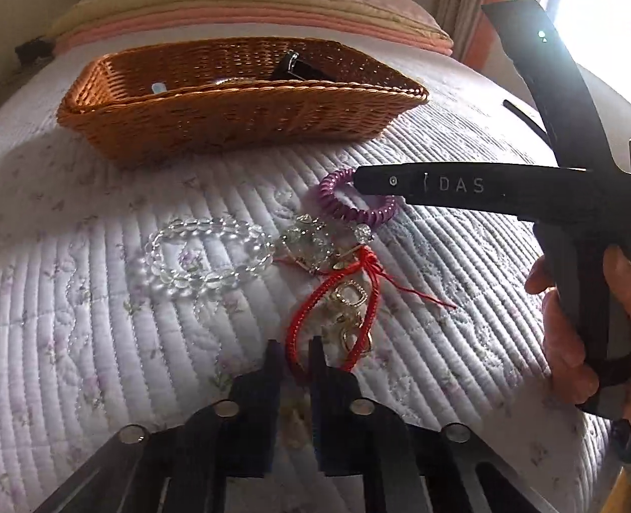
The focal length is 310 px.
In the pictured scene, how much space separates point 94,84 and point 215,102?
0.133 metres

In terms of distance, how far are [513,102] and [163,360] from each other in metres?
1.187

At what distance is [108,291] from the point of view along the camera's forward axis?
0.126 m

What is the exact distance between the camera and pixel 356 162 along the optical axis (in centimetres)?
23.6

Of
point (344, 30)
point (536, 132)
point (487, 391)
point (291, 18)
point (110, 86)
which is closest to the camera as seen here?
point (487, 391)

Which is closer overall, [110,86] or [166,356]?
[166,356]

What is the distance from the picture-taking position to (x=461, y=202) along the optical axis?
127 mm

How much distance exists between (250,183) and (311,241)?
0.206 ft

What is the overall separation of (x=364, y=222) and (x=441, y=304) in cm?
6.5

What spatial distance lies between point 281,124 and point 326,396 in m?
0.186

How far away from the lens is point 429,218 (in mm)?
208

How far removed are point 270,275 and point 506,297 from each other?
15.1 cm

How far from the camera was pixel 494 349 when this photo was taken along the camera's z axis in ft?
0.485

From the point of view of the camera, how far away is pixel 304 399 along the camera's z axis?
114 mm

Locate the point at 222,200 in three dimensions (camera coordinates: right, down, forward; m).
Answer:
(-0.056, -0.035, 0.181)

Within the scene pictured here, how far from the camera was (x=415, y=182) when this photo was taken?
147 mm

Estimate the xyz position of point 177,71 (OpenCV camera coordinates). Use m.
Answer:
(-0.139, -0.195, 0.257)

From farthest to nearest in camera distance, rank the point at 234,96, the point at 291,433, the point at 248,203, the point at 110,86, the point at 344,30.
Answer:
the point at 344,30 → the point at 110,86 → the point at 248,203 → the point at 234,96 → the point at 291,433

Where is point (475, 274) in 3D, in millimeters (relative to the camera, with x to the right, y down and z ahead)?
(103, 10, 181)

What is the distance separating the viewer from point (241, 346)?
12.4 cm

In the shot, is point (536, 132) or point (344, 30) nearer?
point (536, 132)

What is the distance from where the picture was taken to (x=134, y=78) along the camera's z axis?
0.778 feet

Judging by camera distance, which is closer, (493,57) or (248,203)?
(248,203)
